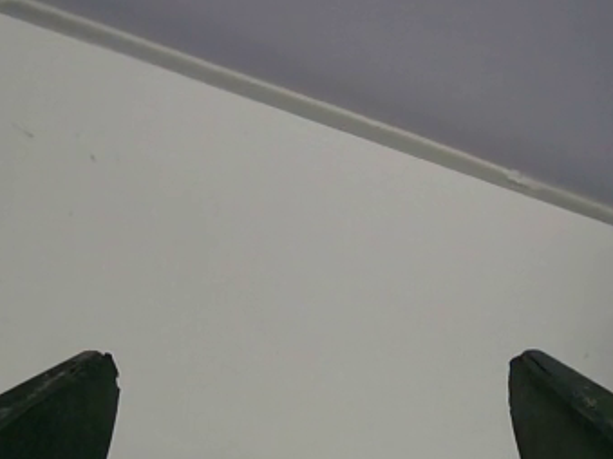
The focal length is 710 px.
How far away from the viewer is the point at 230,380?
1.601 ft

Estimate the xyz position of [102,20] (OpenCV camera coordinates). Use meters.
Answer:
(-0.193, -0.197, 0.696)

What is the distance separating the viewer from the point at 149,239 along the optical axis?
54.1 cm

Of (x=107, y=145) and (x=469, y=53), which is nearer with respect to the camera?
(x=107, y=145)

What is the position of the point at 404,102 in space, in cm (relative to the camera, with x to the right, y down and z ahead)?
(10.0, -13.0, 73.2)

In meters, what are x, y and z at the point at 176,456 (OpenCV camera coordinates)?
(-0.082, 0.143, 0.441)

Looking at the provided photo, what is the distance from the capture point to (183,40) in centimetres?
70.5

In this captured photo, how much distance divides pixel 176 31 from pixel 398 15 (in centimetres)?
21.3

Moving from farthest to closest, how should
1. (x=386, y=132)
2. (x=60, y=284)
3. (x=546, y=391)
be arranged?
1. (x=386, y=132)
2. (x=60, y=284)
3. (x=546, y=391)

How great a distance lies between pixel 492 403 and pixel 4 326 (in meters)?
0.364

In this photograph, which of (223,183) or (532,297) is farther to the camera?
(532,297)

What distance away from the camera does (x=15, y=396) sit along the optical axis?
0.115 meters

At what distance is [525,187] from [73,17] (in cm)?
48.7

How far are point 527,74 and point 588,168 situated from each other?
14.7cm

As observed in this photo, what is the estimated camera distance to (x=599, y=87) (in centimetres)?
69.3

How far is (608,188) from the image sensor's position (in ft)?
2.575

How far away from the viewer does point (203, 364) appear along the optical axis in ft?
1.606

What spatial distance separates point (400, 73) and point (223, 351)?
351 millimetres

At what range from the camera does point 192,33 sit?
69.9cm

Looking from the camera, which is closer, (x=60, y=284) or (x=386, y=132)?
(x=60, y=284)

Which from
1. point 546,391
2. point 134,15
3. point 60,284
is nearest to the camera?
point 546,391

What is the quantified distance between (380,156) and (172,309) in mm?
283

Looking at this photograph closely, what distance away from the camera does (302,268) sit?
574 millimetres
